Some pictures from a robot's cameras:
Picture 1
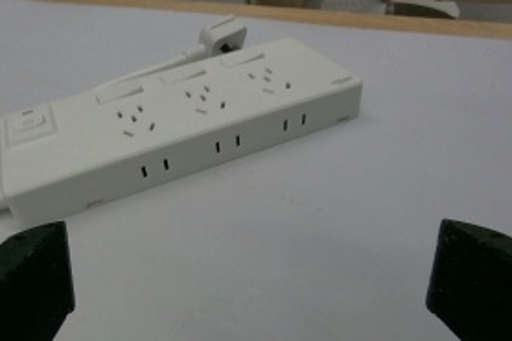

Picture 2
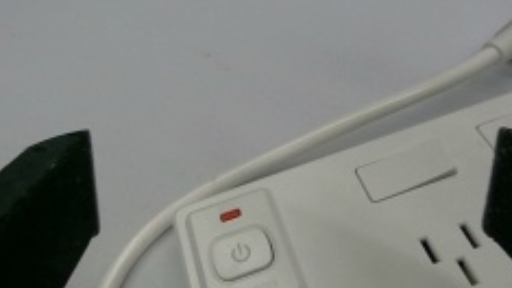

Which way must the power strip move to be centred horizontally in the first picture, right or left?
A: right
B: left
A
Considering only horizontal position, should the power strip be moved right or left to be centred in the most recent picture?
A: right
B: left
B
